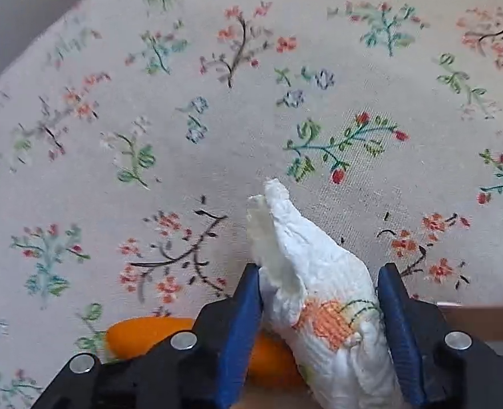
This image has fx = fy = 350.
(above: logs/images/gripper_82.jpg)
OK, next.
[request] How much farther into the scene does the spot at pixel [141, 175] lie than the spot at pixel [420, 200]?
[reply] roughly 2.8 cm
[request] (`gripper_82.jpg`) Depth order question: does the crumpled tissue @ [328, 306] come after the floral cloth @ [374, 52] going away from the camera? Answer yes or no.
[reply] no
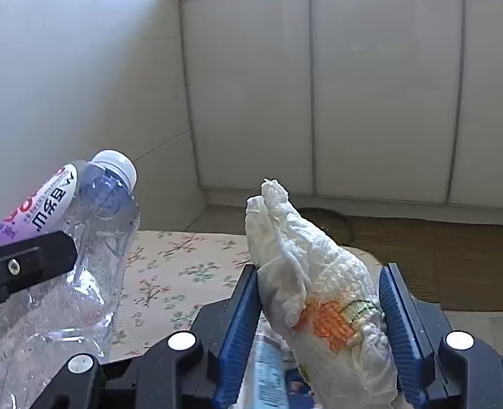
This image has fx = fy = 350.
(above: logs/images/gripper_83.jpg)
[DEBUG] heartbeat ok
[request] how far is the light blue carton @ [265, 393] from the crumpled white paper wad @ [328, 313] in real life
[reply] roughly 20.1 cm
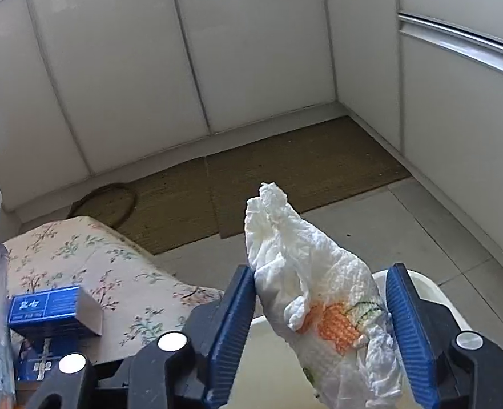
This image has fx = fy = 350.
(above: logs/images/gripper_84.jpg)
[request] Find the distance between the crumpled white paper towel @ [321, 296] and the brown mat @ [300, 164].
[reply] roughly 86.2 cm
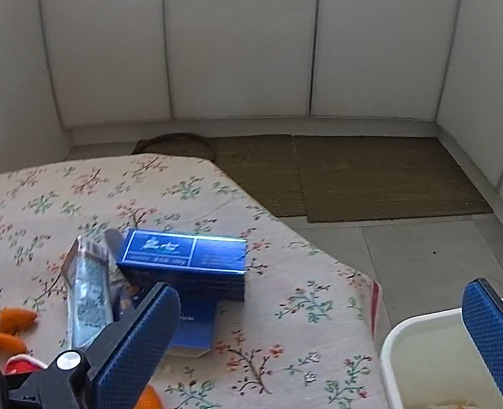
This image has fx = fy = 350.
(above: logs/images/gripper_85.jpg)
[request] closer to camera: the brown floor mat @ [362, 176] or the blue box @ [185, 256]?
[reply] the blue box
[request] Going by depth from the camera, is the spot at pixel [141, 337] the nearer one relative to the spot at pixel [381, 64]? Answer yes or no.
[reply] yes
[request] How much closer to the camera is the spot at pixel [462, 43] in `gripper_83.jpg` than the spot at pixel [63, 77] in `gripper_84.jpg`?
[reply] 13.1 cm
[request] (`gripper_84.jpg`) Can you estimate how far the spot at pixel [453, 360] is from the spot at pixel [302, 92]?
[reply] roughly 101.2 cm
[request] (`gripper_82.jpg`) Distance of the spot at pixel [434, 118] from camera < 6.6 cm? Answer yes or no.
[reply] no
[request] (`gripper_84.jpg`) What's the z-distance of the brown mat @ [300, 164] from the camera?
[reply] roughly 94.8 cm
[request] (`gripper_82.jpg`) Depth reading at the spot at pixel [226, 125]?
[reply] roughly 16.1 cm
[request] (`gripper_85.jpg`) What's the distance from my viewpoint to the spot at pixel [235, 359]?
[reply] roughly 25.8 cm
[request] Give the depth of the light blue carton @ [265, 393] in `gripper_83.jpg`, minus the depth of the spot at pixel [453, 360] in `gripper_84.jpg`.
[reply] 19.3 cm
